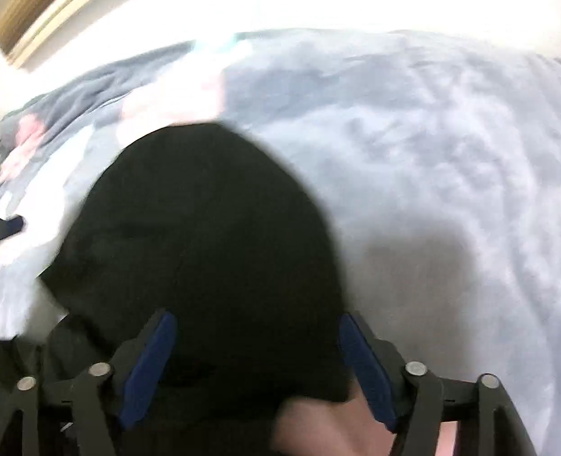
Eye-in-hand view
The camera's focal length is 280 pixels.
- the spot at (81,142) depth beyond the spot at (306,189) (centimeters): 18.6
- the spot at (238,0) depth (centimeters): 36.8
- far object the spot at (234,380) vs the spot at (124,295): spot at (124,295)
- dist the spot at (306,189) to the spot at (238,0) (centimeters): 41.1
